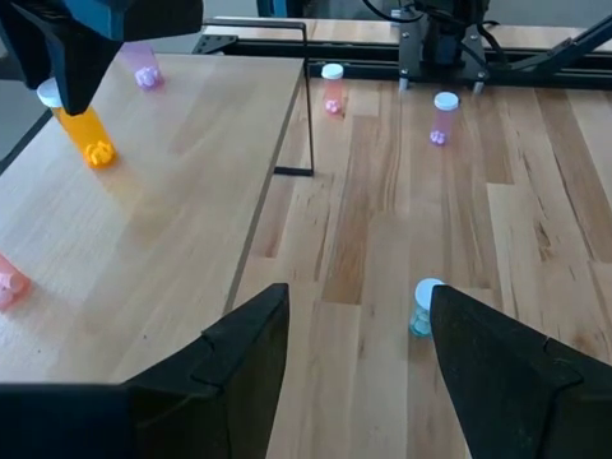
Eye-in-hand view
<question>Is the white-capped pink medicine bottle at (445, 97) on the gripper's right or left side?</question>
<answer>right</answer>
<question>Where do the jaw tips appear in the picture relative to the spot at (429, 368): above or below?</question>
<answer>above</answer>
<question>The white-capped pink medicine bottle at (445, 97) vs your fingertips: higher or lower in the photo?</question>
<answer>higher</answer>
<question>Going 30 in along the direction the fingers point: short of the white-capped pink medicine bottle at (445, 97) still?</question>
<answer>no</answer>
